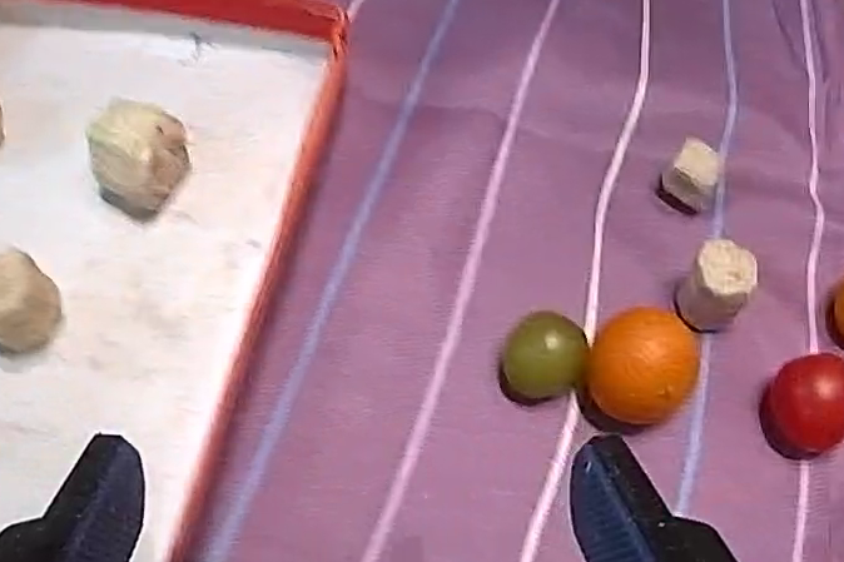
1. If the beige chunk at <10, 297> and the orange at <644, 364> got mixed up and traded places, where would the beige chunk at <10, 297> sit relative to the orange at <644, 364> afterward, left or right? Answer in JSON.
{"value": "right"}
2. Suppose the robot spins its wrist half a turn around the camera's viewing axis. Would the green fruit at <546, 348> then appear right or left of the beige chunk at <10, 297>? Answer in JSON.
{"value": "left"}
